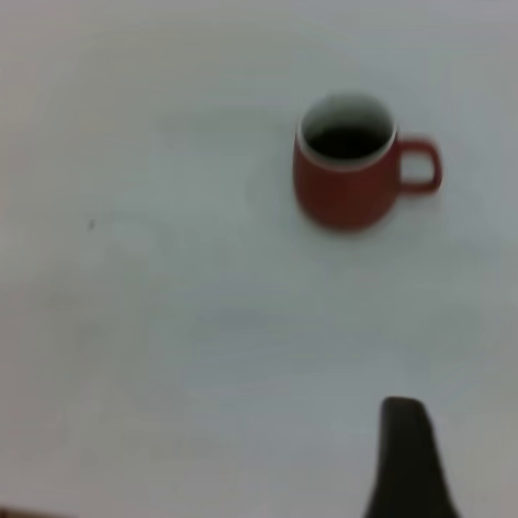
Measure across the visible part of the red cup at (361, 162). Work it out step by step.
True size ~ 10.9 cm
Edges: (328, 96), (386, 212)
Apparent size = sqrt((386 - 328)**2 + (212 - 96)**2) = 130 px
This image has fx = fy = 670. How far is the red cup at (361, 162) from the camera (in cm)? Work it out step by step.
Distance from the camera = focal length * true size / apparent size = 670 * 10.9 / 130 = 56.2 cm
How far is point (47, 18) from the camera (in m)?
0.76
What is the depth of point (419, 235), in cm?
59.8
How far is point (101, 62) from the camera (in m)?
0.73
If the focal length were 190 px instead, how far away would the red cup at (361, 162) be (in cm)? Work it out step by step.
Distance from the camera = focal length * true size / apparent size = 190 * 10.9 / 130 = 15.9 cm
